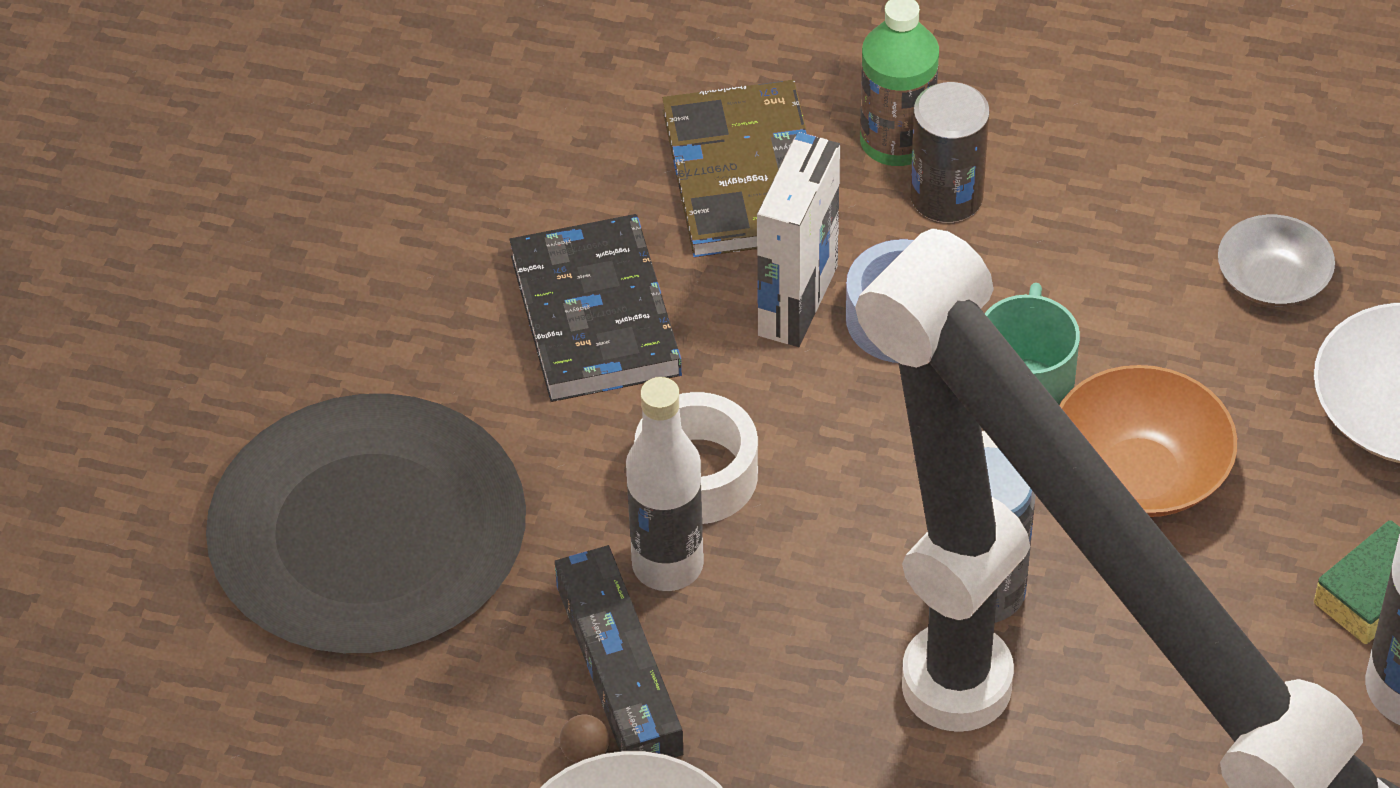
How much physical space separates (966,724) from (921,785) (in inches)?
2.46

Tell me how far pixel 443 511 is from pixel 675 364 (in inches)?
9.65

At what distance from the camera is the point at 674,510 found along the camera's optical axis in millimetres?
2801

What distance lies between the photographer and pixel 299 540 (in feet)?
9.589

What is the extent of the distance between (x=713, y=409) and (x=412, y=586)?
296 mm

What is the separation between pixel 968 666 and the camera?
2755 millimetres

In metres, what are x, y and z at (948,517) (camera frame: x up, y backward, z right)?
(-0.093, -2.611, 0.187)

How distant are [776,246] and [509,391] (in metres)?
0.271

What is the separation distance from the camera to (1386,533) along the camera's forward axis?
286.8cm

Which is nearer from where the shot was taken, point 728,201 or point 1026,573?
point 1026,573

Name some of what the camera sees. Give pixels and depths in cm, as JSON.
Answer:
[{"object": "book", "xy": [729, 158], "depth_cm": 315.7}, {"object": "bowl", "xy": [1156, 434], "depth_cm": 297.3}]

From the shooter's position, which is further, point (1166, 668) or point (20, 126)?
point (20, 126)

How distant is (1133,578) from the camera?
240.0cm

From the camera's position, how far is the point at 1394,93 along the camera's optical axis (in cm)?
321.6

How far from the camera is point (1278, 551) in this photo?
9.521 ft

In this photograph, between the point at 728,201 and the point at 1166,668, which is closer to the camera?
the point at 1166,668

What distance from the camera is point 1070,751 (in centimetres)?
278.6

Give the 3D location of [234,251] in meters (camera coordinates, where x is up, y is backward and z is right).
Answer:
(0.128, -3.125, -0.419)
